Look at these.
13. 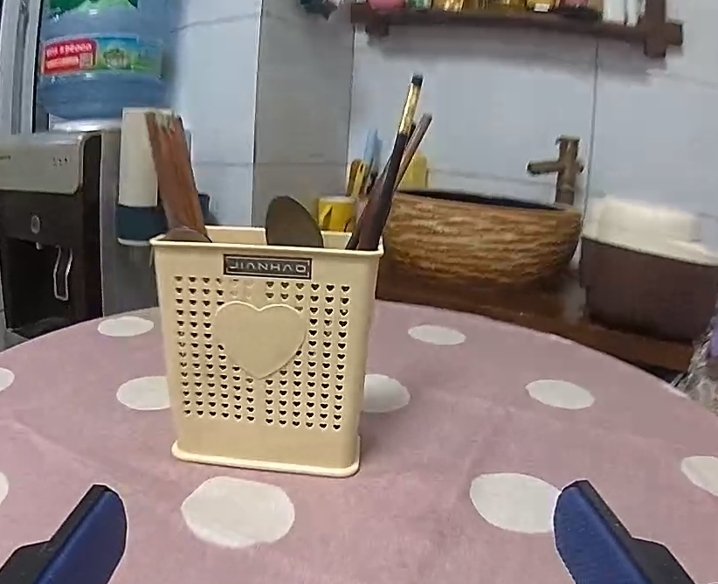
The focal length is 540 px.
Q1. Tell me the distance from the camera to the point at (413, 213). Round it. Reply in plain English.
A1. About 85 centimetres.

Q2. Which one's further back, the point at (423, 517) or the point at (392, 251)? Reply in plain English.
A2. The point at (392, 251) lies farther out.

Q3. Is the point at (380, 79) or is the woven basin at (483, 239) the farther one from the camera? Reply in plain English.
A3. The point at (380, 79) is the farther one.

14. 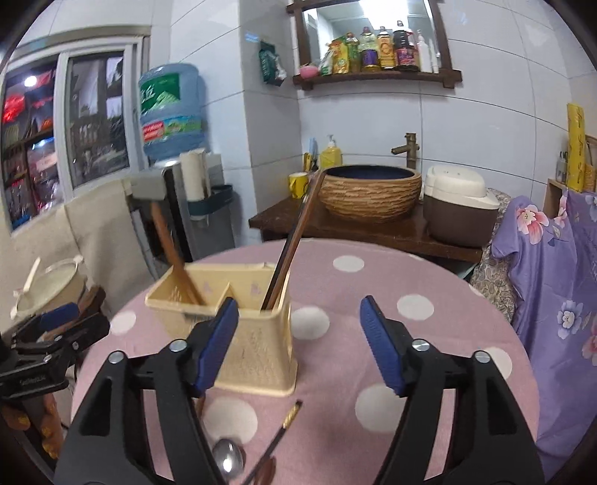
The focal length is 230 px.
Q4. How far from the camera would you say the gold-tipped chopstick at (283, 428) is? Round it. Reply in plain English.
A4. Roughly 19 centimetres.

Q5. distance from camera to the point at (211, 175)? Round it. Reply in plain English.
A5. Estimated at 84 centimetres.

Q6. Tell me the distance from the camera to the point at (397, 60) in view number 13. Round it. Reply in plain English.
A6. About 123 centimetres from the camera.

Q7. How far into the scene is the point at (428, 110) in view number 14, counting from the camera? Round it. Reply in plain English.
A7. Depth: 74 centimetres.

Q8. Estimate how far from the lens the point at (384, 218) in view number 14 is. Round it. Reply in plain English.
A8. It's about 67 centimetres away.

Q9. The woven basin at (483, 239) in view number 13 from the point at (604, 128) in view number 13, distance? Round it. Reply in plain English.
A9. Approximately 52 centimetres.

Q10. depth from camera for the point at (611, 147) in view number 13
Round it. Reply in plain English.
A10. I'd say 107 centimetres.

